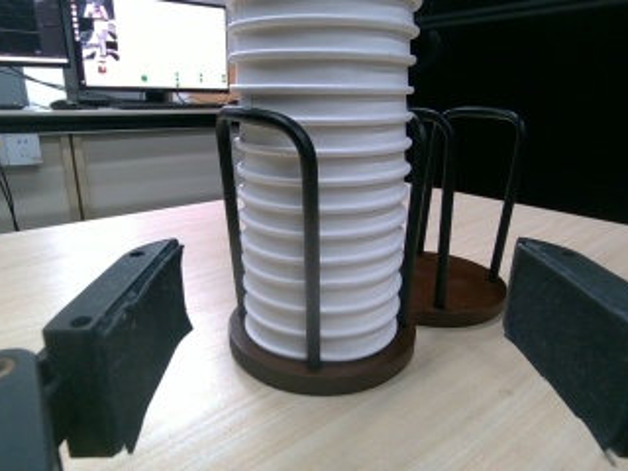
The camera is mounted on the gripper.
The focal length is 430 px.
1. Between the point at <391, 130> and the point at <152, 450>, how far is it, in inches? Reply in plain English.
Measured point to point, the point at <152, 450> and the point at <391, 130> are 6.6 inches apart.
2. Which one's further back, the point at <599, 289> or the point at <366, 377>? Reply in plain English.
Of the point at <599, 289> and the point at <366, 377>, the more distant from the viewpoint is the point at <366, 377>.
3. Could you check if the point at <413, 199> is closer to the camera than 4.8 inches? Write 1 for yes and 0 for no.
0
4. Quick one: depth of the point at <269, 328>, in inches? Reply in plain English.
The camera sees the point at <269, 328> at a depth of 8.5 inches.
5. What is the direct line distance between the point at <269, 328> and the point at <413, 199>, in inches? Reply in plain English.
The distance separating the point at <269, 328> and the point at <413, 199> is roughly 3.9 inches.
6. What is the depth value of the point at <152, 450>, in inches? Reply in plain English.
The z-distance from the camera to the point at <152, 450> is 6.8 inches.
7. What's the distance from my viewpoint to the point at <391, 130>, in inches? Reply in plain English.
In camera coordinates, the point at <391, 130> has a depth of 7.4 inches.
